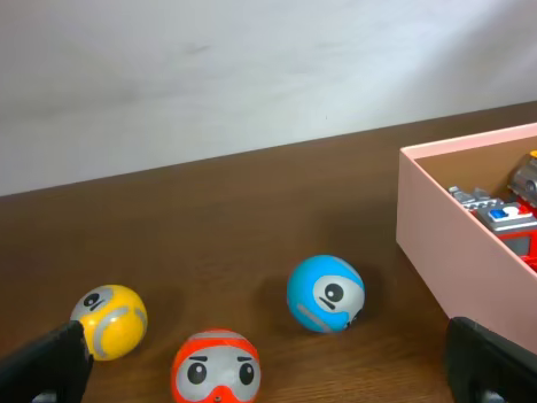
**If you cut the photo vertically between the yellow ball seen at (109, 311) and the blue ball seen at (326, 292), would the blue ball seen at (326, 292) be on the left-hand piece?**
no

**Splitting the picture with one vertical line so the yellow ball seen at (109, 311) and the blue ball seen at (326, 292) land on different sides, which side gets the blue ball seen at (326, 292): right or left?**
right

